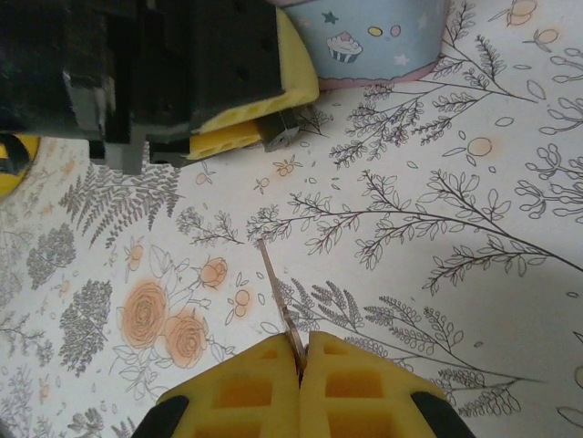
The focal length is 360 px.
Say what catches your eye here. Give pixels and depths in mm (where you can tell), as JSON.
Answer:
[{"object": "thin silvery key", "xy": [275, 289]}, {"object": "small dark padlock", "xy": [279, 131], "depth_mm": 168}, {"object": "blue tin", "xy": [364, 36], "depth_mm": 154}]

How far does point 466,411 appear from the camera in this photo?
12.1cm

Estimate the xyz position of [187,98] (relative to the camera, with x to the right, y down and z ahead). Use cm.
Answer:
(-3.9, -4.4, 12.9)

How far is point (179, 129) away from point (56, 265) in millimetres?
225

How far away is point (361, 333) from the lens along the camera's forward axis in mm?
148

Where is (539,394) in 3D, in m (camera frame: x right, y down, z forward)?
(0.079, 0.057, 0.113)

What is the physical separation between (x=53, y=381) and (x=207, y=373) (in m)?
0.237

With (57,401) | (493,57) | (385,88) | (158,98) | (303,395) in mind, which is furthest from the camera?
(57,401)

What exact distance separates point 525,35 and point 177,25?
146 mm

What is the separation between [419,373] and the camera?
13.2cm

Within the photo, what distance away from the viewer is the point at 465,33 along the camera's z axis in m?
0.168

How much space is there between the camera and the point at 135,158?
0.151 m

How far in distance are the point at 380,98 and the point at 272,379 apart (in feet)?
0.500

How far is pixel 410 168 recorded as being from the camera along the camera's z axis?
0.527 feet

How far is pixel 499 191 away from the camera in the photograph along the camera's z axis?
0.139 m

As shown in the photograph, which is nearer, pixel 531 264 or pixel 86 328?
pixel 531 264

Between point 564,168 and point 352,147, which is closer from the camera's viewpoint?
point 564,168

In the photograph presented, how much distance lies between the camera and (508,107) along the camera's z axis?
0.147 metres
